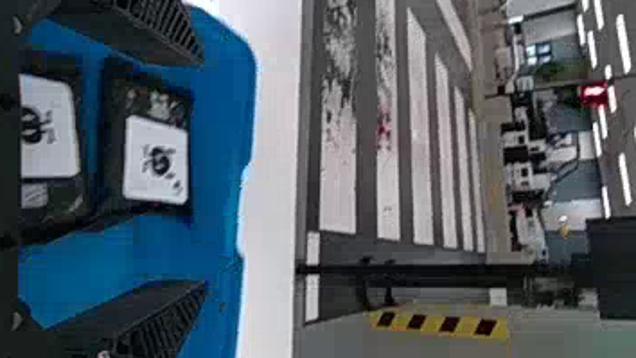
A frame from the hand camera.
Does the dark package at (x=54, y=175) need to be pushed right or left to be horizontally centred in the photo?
right

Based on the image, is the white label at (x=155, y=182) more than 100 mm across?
No.

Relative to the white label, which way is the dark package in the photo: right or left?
left

